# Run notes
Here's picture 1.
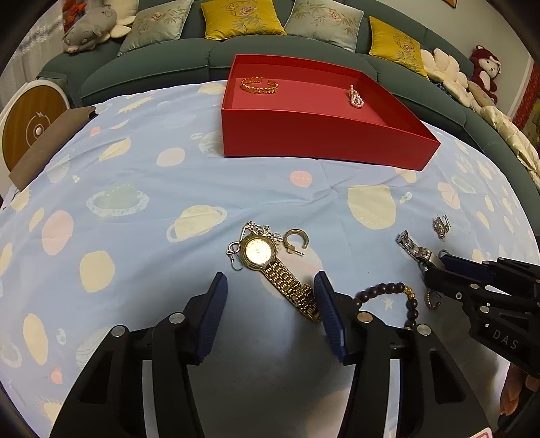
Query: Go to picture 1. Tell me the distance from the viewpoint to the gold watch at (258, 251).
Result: It's about 13 cm away.
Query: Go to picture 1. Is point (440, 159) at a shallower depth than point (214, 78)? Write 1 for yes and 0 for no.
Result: 1
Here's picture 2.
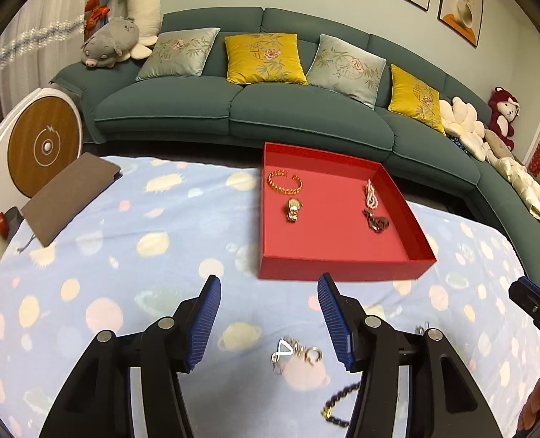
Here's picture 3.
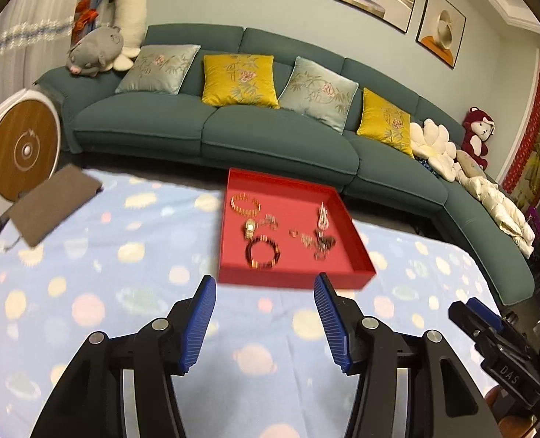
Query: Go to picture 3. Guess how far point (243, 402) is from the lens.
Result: Estimated at 19 cm.
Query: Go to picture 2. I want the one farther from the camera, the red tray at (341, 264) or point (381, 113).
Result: My answer is point (381, 113).
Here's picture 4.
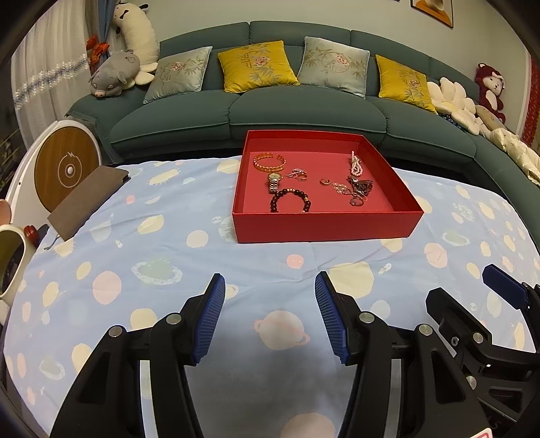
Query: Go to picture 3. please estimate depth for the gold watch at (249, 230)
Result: Estimated at 38 cm.
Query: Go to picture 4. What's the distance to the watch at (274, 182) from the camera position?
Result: Approximately 31 cm.
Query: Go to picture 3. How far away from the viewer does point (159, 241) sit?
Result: Looks like 33 cm.
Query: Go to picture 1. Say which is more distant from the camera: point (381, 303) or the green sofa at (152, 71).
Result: Farther: the green sofa at (152, 71)
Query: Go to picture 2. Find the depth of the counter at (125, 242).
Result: Approximately 25 cm.
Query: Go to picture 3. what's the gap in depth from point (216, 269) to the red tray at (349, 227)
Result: The red tray at (349, 227) is farther by 10 cm.
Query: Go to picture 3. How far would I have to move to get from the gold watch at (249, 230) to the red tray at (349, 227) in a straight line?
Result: roughly 19 cm
